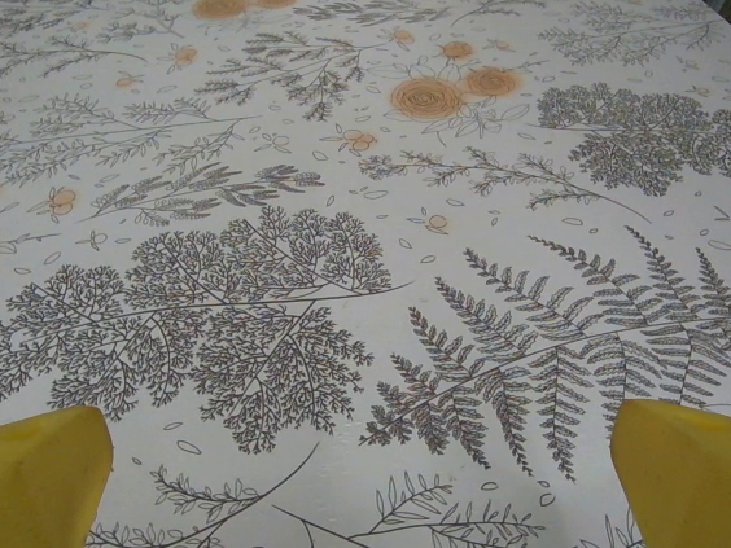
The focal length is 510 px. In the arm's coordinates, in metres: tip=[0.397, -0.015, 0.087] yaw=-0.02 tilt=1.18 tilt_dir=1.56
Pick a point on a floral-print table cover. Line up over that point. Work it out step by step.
Floral-print table cover: at (358, 240)
Going straight down, the gripper lands at: (367, 526)
Gap right in the picture ~ 0.000 m
Gap up in the picture ~ 0.109 m
Picture right, in the arm's axes = (cos(yaw), sin(yaw)) = (cos(-0.02), sin(-0.02)) = (1.000, -0.020)
Picture up, in the arm's axes = (-sin(yaw), cos(yaw)) = (0.020, 1.000)
Move = gap right * picture right + gap up * picture up = 0.000 * (1.000, -0.020) + 0.109 * (0.020, 1.000) = (0.002, 0.109) m
Goal = tip + move = (0.397, -0.015) + (0.002, 0.109) = (0.399, 0.094) m
Distance to move = sqrt(0.002**2 + 0.109**2) = 0.109 m
Lined up already (within 0.02 m)? 0.109 >= 0.02, so no
